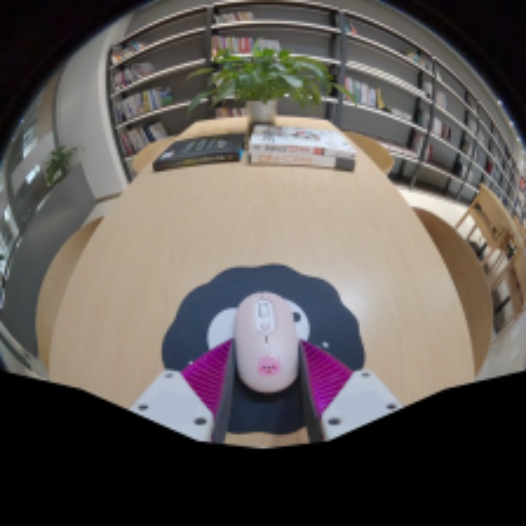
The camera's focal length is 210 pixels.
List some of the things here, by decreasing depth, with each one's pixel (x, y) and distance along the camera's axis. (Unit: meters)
white book: [158, 132], 1.593 m
wooden chair: [369, 146], 0.747 m
black book: [226, 146], 0.476 m
white book: [264, 137], 0.456 m
white book: [257, 158], 0.442 m
black mouse pad: [205, 318], 0.220 m

